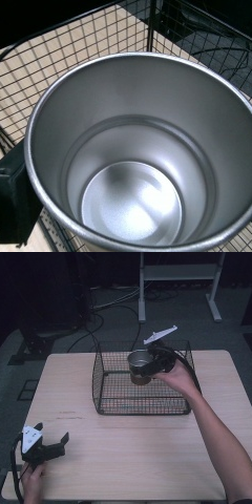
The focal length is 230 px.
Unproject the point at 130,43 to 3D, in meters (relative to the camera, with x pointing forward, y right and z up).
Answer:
(0.438, 0.009, 0.158)

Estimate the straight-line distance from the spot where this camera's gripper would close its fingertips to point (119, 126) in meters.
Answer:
0.009

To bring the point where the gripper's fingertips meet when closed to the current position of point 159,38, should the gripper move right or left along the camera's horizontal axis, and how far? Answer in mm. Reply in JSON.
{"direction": "right", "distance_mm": 61}

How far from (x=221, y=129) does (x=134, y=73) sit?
1.64 inches

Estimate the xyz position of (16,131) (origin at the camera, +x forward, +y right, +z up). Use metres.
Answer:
(0.330, -0.162, -0.009)

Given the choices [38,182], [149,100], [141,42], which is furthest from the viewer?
[141,42]

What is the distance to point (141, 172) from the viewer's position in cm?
12.3

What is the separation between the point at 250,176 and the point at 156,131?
0.158 feet

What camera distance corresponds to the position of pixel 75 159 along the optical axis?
0.10 metres

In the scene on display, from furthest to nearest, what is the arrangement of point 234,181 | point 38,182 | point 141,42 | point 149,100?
1. point 141,42
2. point 149,100
3. point 234,181
4. point 38,182

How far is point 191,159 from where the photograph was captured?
4.19 inches

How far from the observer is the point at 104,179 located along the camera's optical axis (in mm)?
121

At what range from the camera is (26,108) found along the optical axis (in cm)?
35.4

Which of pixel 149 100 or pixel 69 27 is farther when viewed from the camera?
pixel 69 27

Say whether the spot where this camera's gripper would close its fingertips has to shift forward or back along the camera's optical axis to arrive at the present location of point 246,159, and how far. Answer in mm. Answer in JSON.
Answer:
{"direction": "back", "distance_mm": 33}

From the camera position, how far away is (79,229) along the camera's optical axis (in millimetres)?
53

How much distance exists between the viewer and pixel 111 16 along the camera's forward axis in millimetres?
494

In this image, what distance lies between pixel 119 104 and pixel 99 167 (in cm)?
3.8

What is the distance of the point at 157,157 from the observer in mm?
120

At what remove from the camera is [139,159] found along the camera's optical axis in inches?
4.91

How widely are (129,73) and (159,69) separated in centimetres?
1.2

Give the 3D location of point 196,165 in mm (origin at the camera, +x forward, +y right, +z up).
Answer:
(104, 32, -18)

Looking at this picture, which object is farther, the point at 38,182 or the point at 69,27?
the point at 69,27

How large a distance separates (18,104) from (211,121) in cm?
33.7

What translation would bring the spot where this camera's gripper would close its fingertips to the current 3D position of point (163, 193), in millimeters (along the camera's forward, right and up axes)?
(2, 15, -27)

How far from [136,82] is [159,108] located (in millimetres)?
17

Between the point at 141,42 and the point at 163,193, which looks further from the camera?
the point at 141,42
